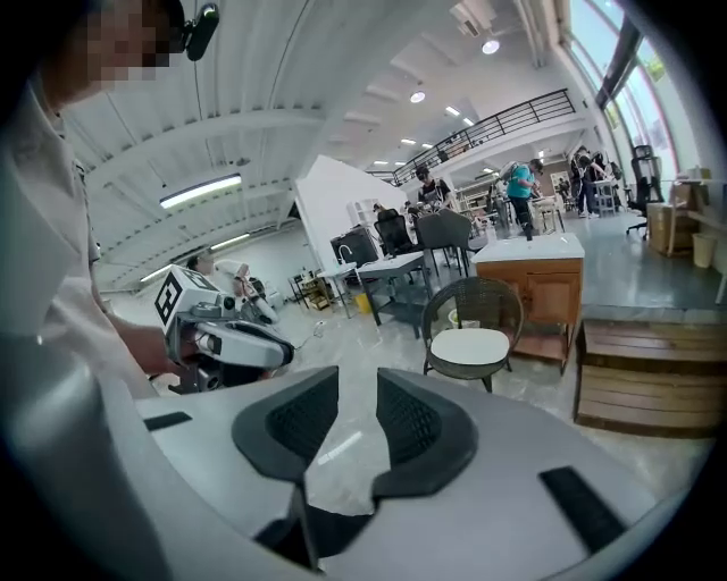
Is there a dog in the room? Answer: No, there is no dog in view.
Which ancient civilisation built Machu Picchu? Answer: The Inca
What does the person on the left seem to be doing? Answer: They seem to be operating hand-held gripper devices in a large workspace.
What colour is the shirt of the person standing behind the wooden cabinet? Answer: The shirt is teal.
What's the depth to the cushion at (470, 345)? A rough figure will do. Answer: It's 0.8 meters away.
